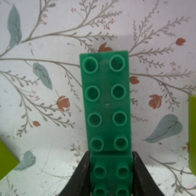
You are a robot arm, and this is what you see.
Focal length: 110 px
The Euclidean distance from the gripper fingertips to the gripped brick near [111, 171] is two centimetres.
